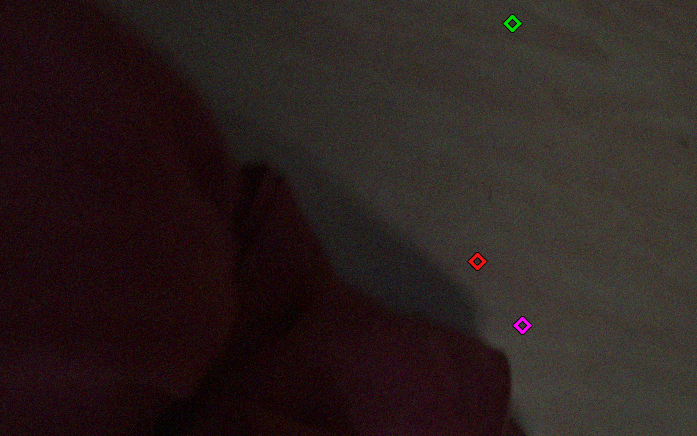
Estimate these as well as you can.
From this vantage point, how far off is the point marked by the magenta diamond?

16.3cm.

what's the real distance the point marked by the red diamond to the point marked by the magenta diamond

2.6cm.

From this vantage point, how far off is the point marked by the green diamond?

18.0cm.

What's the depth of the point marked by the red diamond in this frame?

16.3cm.

